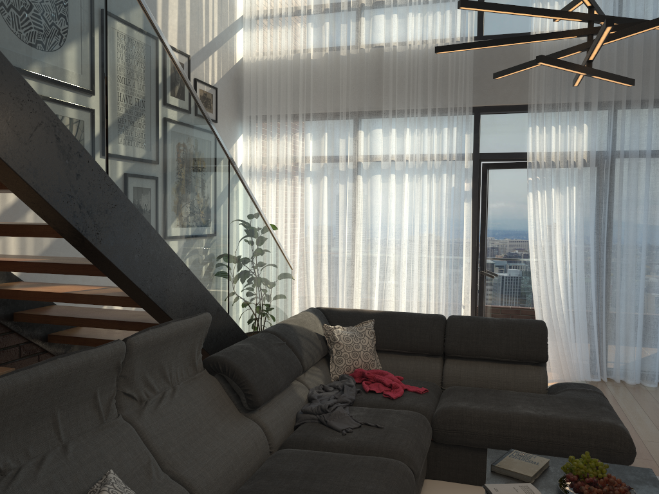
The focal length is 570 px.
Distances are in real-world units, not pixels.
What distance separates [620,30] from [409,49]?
12.0 feet

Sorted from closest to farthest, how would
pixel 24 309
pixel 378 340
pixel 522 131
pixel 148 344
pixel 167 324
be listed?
pixel 148 344 → pixel 167 324 → pixel 24 309 → pixel 378 340 → pixel 522 131

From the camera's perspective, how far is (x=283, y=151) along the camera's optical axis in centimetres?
576

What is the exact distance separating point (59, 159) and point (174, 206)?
800 mm

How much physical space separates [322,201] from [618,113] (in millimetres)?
2784

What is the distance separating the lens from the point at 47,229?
221 centimetres

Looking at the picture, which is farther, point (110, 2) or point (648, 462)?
point (648, 462)

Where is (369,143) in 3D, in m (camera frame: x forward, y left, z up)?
(5.59, -0.39, 1.01)

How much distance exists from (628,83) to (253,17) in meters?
4.30

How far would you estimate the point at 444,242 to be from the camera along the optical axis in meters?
5.37

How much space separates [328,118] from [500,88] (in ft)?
5.38

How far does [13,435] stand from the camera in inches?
65.0

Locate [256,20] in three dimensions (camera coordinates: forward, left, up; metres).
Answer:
(5.82, 0.75, 2.32)

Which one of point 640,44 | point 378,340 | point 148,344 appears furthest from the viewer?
point 640,44

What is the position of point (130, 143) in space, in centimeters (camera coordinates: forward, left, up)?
(237, 82, 43)

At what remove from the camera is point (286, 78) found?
582cm

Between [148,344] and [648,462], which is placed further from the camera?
[648,462]

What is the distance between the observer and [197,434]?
2.32m

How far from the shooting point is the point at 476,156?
5.46 meters

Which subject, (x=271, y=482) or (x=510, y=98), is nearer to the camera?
(x=271, y=482)

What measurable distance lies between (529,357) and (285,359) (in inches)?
62.2

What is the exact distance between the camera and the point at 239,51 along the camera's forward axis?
5.91 meters

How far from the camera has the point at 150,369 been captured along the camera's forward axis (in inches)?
89.6
